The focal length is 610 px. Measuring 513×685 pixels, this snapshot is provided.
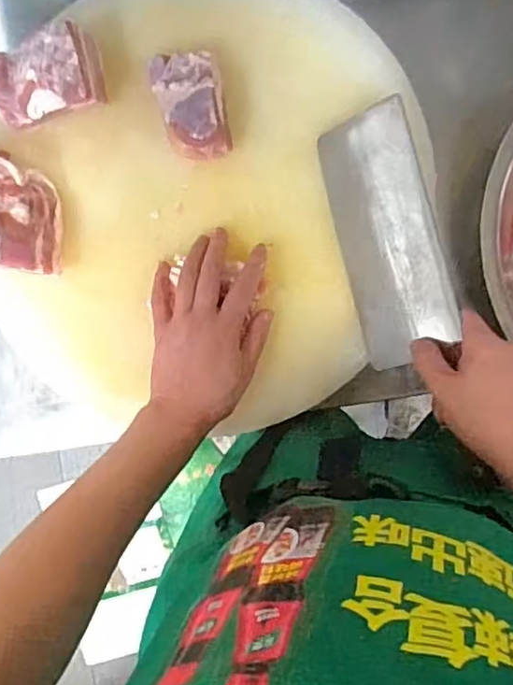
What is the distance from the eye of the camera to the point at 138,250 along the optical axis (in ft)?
1.972

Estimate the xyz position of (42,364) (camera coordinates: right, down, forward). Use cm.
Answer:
(-22.3, 2.3, 63.3)

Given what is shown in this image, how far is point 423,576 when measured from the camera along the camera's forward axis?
313 millimetres

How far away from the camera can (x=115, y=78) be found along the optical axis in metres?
0.596

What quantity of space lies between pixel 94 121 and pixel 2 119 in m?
0.094

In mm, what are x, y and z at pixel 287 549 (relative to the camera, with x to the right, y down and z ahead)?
(17, 115, 343)

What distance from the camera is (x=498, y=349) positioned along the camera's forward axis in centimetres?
47.8

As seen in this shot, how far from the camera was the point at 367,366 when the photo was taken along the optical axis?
57.6 centimetres

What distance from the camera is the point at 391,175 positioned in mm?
532

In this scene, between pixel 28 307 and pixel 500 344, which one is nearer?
pixel 500 344

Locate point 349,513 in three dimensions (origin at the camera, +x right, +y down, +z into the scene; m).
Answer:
(0.056, 0.102, 0.368)

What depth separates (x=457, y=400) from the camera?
0.466m

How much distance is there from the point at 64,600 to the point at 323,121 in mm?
461

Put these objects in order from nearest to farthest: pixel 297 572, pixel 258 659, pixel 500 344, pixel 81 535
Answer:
pixel 258 659 → pixel 297 572 → pixel 81 535 → pixel 500 344

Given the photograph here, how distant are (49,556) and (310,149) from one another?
415 mm

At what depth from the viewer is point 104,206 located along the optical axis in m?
0.604

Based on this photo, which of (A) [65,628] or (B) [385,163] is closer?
(A) [65,628]

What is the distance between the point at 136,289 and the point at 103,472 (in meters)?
0.208

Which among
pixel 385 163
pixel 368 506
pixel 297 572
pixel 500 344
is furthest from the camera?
pixel 385 163

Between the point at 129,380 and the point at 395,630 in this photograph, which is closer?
the point at 395,630

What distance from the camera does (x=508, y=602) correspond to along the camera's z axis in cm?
31.8

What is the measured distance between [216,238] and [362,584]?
361 millimetres

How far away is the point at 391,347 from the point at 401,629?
1.031 ft
